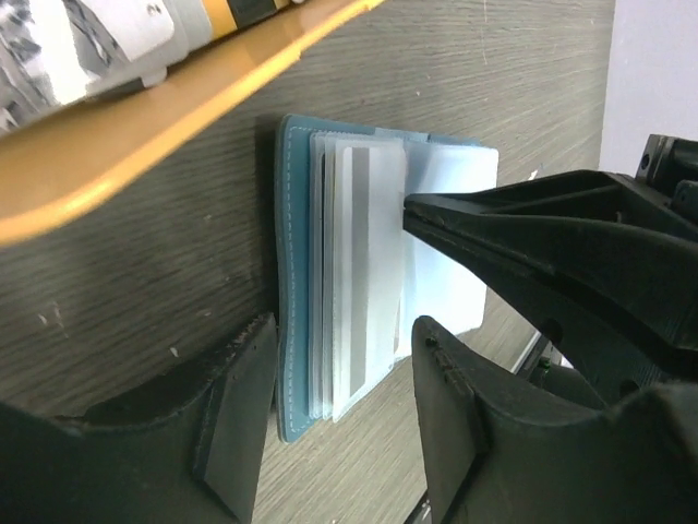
**Depth-wise, which is further back, the spot at pixel 528,234 or the spot at pixel 26,442?
[A] the spot at pixel 528,234
[B] the spot at pixel 26,442**
A

**If you stretched a string from the spot at pixel 26,442 straight to the spot at pixel 110,162, how long would it be?
[A] 7 cm
[B] 4 cm**
B

**Which one's nearer, the spot at pixel 530,66 or the spot at pixel 570,266?
[A] the spot at pixel 530,66
[B] the spot at pixel 570,266**
B

**Give me the depth of the spot at pixel 110,162.
[A] 4 cm
[B] 10 cm
[C] 6 cm
[D] 17 cm**
C

